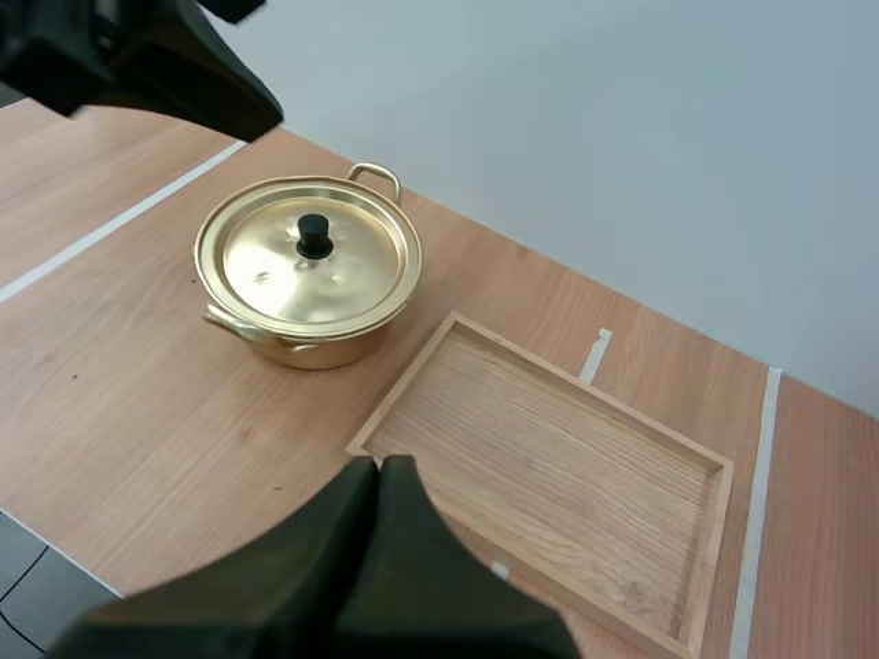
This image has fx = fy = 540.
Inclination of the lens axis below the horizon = 51°
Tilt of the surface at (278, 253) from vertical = 80°
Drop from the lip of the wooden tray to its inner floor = 1.6 centimeters
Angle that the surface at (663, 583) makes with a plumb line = 90°
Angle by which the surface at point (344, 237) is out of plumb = 80°
